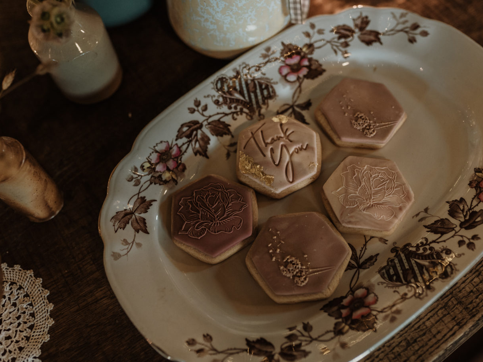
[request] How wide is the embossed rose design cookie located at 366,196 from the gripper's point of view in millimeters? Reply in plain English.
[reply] The true width of the embossed rose design cookie located at 366,196 is 63mm.
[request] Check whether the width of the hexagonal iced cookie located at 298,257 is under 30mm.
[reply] Nope
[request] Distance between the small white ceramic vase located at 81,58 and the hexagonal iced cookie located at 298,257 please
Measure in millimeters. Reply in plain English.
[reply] Going straight from the small white ceramic vase located at 81,58 to the hexagonal iced cookie located at 298,257 covers 198mm.
